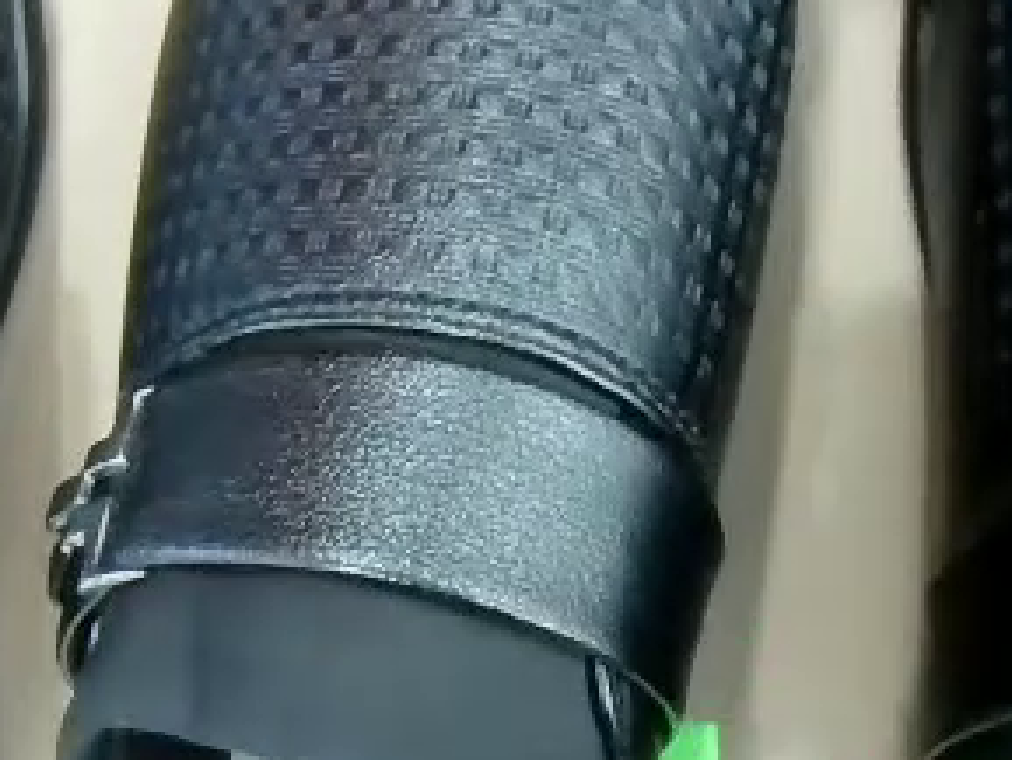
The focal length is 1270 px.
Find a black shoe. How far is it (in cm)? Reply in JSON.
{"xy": [386, 558], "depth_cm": 10.9}
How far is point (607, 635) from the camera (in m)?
0.116
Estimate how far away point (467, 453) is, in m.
0.114
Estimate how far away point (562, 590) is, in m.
0.114
